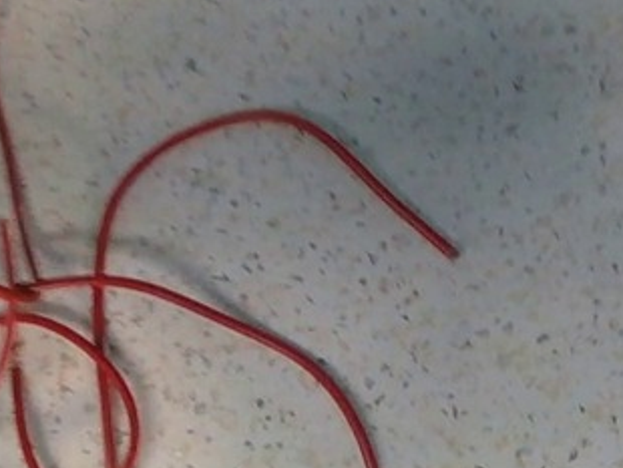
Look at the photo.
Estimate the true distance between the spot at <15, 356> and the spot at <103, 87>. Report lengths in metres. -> 0.089
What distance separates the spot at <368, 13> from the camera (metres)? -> 0.239
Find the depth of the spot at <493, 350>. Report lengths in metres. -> 0.220
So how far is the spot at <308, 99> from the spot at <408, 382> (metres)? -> 0.088
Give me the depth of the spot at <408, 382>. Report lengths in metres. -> 0.221
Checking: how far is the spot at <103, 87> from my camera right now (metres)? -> 0.248
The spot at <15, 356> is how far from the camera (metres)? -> 0.238
